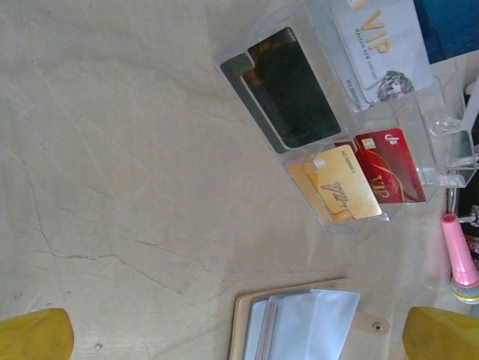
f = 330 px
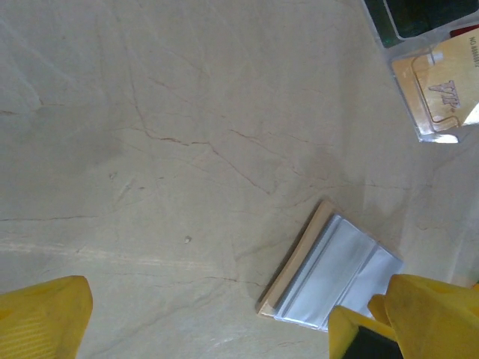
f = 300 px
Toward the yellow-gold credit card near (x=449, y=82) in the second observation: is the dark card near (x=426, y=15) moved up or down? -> Down.
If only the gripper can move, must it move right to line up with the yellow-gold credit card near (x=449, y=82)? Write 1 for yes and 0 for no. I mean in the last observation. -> 1
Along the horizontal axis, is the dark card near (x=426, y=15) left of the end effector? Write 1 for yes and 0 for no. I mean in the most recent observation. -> 0
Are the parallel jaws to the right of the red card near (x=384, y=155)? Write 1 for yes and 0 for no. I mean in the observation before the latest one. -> 0
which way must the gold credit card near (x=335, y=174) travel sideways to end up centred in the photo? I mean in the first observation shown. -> Left.
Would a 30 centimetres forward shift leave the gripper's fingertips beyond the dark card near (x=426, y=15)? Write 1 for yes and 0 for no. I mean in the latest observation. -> 1
